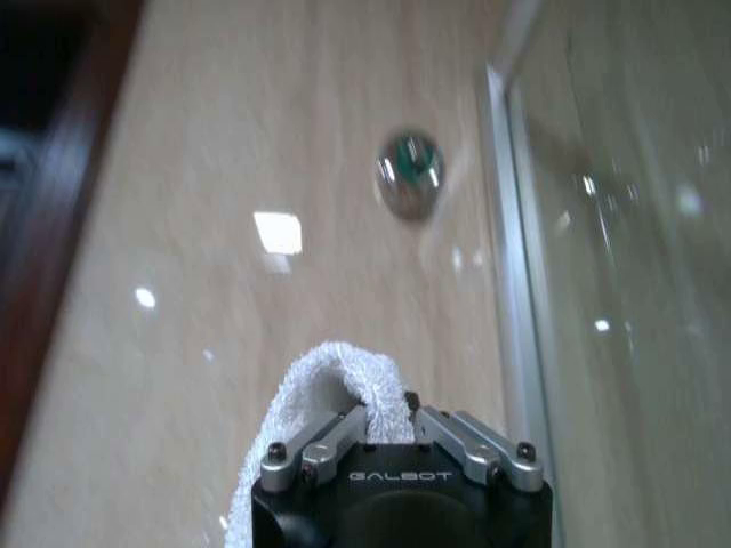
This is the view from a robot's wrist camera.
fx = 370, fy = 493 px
farther from camera (the surface at (356, 430) vs the surface at (179, 233))	The surface at (179, 233)
the towel at pixel (343, 376)/the surface at (179, 258) closer to camera	The towel at pixel (343, 376)
camera depth of the surface at (252, 276)	40.9 cm
nearest pick (the surface at (250, 97), the surface at (289, 266))	The surface at (289, 266)
